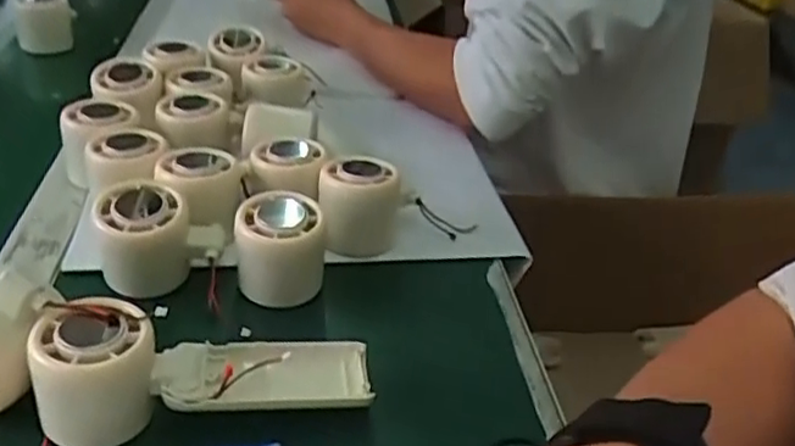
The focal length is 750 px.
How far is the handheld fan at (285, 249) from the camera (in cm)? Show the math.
Opposite edges: (279, 190), (279, 308)
True size ~ 7.5 cm
Apparent size = 308 - 190 = 118 px
Distance = focal length * true size / apparent size = 750 * 7.5 / 118 = 47.7 cm
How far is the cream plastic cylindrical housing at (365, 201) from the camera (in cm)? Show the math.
Opposite edges: (360, 155), (360, 258)
True size ~ 7.3 cm
Apparent size = 258 - 155 = 103 px
Distance = focal length * true size / apparent size = 750 * 7.3 / 103 = 53.2 cm
